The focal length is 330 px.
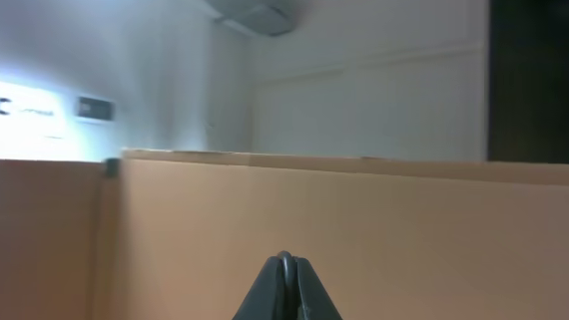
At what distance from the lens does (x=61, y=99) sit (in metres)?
2.031

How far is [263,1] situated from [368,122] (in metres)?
1.084

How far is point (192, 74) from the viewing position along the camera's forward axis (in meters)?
2.480

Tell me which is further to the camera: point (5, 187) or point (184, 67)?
point (184, 67)

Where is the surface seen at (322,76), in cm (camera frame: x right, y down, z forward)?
(25.7, -56.0, 214.7)

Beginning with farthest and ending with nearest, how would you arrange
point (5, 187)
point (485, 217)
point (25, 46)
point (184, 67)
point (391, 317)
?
point (184, 67) > point (25, 46) > point (5, 187) > point (391, 317) > point (485, 217)

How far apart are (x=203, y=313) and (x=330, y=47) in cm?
177.8

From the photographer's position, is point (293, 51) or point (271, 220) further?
point (293, 51)

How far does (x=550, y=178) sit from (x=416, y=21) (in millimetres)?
1624

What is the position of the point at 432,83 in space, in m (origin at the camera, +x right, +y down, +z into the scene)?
(0.813, -0.422, 1.748)

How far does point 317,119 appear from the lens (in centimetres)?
217.0

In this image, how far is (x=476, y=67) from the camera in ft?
5.332

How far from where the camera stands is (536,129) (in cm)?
149.2

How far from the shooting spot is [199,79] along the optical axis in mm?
2504

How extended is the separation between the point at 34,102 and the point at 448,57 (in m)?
2.399

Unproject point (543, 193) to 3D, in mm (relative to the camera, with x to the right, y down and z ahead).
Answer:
(380, 50, 465)

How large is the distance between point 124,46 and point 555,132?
257.6 cm

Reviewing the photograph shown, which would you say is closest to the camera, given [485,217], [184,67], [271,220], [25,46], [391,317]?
[485,217]

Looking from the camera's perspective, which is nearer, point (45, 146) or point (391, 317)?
point (391, 317)

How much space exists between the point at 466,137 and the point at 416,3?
2.663 feet

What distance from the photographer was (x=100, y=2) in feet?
6.977

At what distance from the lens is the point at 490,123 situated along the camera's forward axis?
1.588m

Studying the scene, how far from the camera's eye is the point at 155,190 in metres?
0.972
